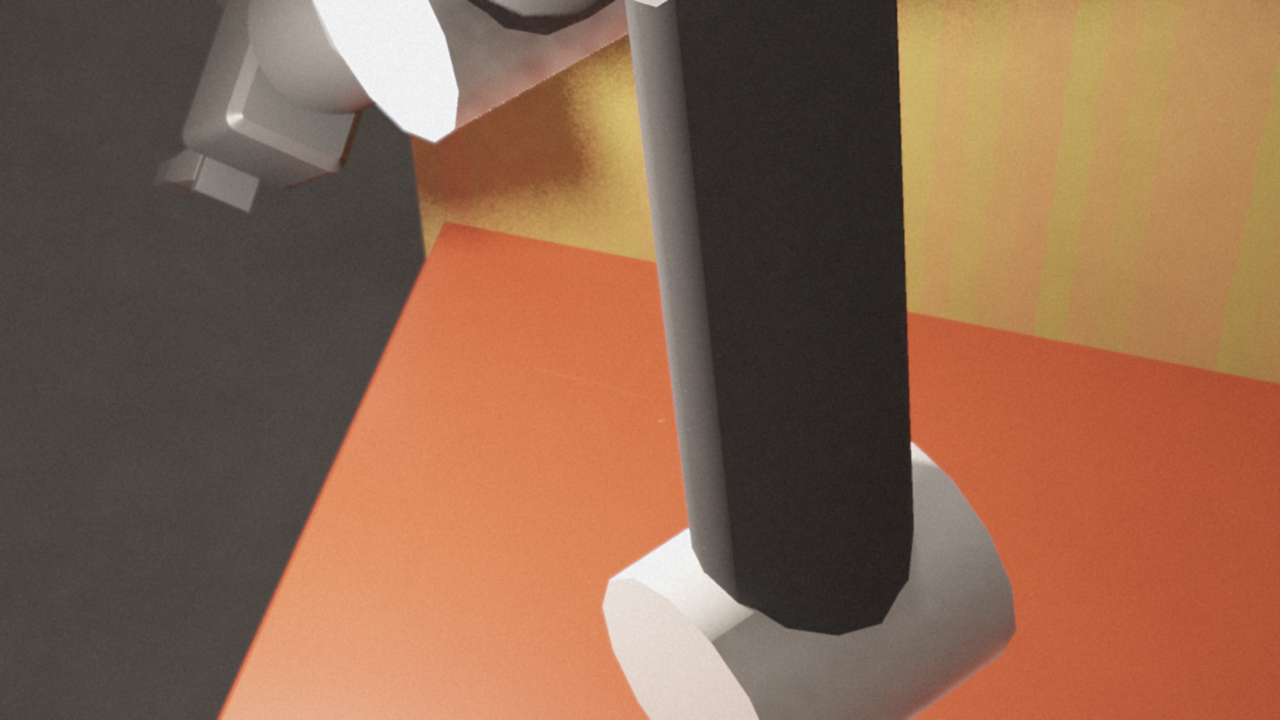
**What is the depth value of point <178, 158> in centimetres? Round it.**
About 102 cm

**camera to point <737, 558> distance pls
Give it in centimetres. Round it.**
About 77 cm

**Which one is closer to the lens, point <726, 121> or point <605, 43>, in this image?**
Point <726, 121>

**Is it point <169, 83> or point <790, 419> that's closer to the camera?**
Point <790, 419>

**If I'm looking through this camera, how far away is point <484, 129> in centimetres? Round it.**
About 113 cm

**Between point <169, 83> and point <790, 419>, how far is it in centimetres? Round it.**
About 159 cm

